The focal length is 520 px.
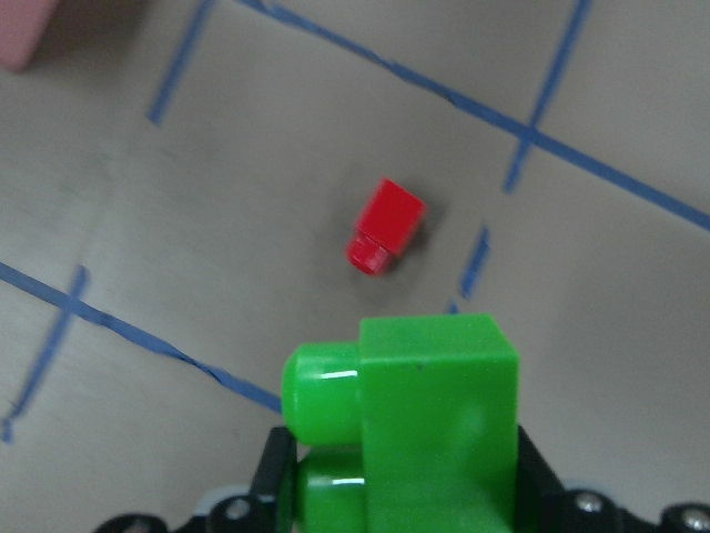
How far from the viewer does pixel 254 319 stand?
13.76 inches

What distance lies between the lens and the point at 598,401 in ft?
1.139

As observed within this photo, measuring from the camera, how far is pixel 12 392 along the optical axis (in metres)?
0.348

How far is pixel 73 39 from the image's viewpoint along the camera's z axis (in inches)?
13.93

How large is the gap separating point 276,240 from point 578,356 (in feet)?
0.718

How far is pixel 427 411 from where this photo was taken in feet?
0.403

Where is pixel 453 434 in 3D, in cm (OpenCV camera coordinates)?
(2.3, 4.0, 12.4)

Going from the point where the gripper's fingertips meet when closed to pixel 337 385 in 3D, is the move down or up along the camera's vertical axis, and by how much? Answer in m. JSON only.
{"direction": "up", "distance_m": 0.027}

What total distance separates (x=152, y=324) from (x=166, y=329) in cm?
1.0

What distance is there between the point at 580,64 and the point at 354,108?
159mm

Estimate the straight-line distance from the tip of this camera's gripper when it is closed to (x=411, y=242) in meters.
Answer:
0.206

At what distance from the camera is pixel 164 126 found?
0.353m

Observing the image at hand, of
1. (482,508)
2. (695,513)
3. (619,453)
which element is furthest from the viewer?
(619,453)

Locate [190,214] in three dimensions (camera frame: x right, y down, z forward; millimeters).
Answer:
(-114, -35, 351)

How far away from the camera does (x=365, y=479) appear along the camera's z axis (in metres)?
0.128

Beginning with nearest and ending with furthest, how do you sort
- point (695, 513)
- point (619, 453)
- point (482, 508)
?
point (695, 513)
point (482, 508)
point (619, 453)

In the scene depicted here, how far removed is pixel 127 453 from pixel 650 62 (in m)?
0.447

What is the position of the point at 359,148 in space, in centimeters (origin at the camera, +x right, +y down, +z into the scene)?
(0.2, -8.1, 35.3)

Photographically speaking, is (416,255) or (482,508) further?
(416,255)

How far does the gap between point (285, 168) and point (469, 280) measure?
147 millimetres

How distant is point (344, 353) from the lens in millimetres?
137

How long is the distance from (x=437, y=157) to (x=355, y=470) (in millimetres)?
258

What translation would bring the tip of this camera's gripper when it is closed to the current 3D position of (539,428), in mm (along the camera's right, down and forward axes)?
(111, 51, 187)

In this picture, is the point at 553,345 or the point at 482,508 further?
the point at 553,345

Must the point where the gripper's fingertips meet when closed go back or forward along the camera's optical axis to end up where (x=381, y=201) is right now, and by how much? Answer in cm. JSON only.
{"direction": "forward", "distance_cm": 16.6}

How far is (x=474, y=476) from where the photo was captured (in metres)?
0.126
